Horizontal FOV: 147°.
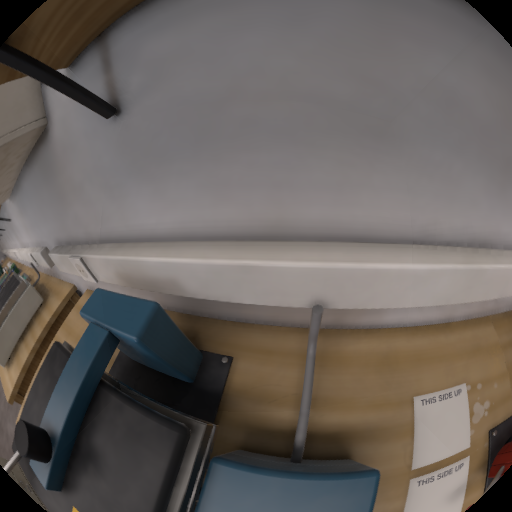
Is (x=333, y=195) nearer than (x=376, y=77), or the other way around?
(x=376, y=77)

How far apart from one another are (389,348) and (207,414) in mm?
376

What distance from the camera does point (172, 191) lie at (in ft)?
0.814

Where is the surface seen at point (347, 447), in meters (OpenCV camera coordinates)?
(0.150, 0.315, 0.193)

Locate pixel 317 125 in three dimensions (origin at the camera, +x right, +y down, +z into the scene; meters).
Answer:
(0.061, -0.129, 0.162)

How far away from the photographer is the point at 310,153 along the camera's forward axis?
18.3 centimetres

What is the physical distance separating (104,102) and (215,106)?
0.152m

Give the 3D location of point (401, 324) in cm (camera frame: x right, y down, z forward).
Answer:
(32.0, 15.0, 33.8)

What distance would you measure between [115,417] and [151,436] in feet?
0.197

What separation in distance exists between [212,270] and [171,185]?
0.424ft

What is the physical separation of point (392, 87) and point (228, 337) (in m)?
0.492

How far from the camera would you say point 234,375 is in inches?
13.31

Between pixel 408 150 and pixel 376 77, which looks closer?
pixel 376 77

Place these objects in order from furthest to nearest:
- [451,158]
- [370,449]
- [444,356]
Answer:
[444,356] → [370,449] → [451,158]

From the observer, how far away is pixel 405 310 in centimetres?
30.7

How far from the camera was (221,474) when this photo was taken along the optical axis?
12.1 cm

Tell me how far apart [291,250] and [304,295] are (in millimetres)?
64

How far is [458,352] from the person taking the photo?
0.239 m

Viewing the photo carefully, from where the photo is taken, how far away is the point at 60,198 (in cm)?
30.5

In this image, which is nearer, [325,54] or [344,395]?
[325,54]

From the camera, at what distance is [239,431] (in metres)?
0.249

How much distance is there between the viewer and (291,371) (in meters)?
0.329

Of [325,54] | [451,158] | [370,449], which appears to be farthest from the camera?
[370,449]
